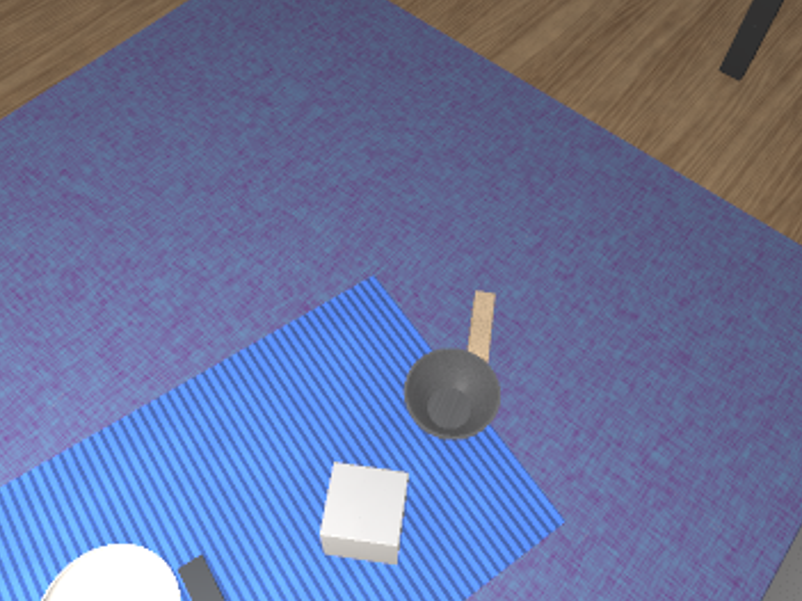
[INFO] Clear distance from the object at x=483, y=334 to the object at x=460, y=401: 0.4 inches
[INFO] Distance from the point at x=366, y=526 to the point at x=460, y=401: 7.0 inches
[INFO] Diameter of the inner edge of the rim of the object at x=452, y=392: 3.4 inches
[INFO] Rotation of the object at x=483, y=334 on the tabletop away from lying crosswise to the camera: 81°
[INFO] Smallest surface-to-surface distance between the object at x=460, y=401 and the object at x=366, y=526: 1.9 inches
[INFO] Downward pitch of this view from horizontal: 60°
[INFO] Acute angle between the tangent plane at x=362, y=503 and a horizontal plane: 0°
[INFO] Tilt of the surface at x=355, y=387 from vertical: 90°
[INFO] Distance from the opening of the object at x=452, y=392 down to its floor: 1.6 inches
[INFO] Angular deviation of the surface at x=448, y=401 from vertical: 89°
